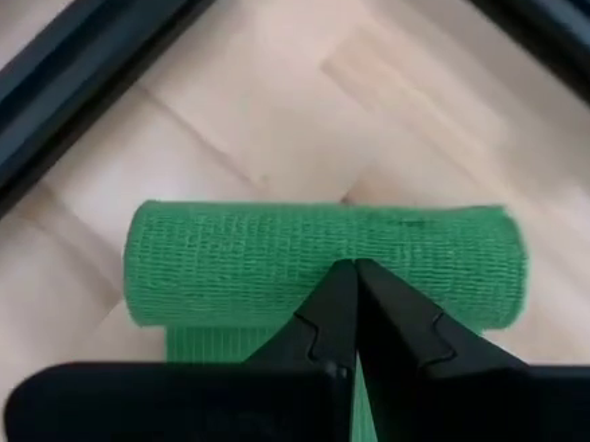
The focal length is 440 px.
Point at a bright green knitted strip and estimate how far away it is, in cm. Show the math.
Position in the image: (226, 261)
Edges: (125, 263), (524, 269)
Apparent span = √((524 − 125)² + (269 − 263)²) = 399 px
Real span ≈ 10.5 cm
Distance from the camera = focal length × real span / apparent span = 440 × 10.5 / 399 = 11.6 cm
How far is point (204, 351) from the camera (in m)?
0.14
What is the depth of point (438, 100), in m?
0.16
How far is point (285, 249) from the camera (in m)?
0.12
